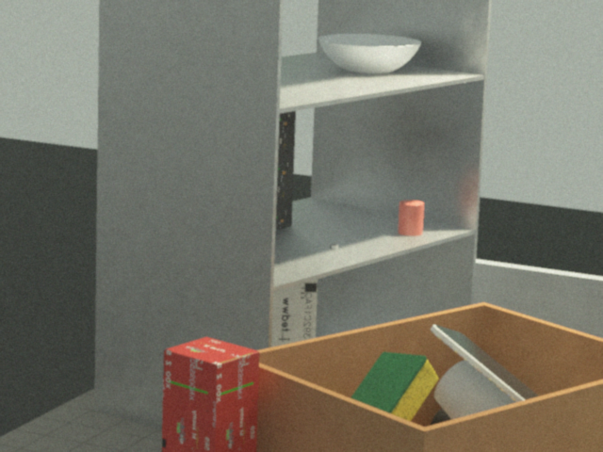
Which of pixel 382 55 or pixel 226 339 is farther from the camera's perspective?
pixel 382 55

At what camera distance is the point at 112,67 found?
218.0cm

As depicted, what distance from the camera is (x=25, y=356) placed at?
457.2cm

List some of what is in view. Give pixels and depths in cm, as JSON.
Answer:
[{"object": "cylinder", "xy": [411, 217], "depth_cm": 235.6}, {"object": "bowl", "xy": [368, 55], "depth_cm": 230.7}]

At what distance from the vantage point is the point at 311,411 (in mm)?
1872

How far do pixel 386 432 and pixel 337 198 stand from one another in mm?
802

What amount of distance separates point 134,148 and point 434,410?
1.591ft

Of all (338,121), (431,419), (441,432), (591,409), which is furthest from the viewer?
(338,121)

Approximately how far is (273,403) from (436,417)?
0.952ft

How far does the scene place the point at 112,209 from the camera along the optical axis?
87.28 inches

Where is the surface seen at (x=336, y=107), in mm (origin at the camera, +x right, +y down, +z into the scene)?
(50, -166, 2526)

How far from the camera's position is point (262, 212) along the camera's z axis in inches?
81.35

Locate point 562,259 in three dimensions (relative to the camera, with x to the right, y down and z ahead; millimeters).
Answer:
(843, 108, 5806)

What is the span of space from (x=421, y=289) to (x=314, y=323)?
226 millimetres

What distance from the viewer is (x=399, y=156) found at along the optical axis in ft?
8.110

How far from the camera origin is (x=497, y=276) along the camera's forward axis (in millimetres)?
2522

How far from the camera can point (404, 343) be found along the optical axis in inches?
83.82
